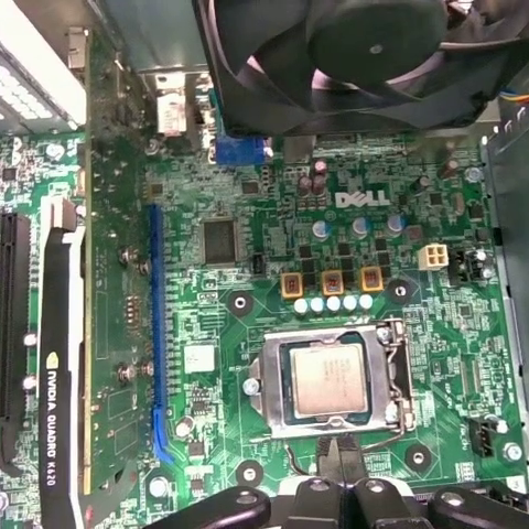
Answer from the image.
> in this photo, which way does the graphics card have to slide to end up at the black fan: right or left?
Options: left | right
right
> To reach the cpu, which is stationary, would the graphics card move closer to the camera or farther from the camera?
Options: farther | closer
farther
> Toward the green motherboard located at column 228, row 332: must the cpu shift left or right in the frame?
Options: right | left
left
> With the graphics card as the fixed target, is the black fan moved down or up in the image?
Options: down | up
down
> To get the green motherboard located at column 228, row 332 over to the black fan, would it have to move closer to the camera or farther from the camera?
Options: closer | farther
closer
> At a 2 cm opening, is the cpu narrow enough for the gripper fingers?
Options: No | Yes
No
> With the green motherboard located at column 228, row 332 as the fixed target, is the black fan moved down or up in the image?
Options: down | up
down
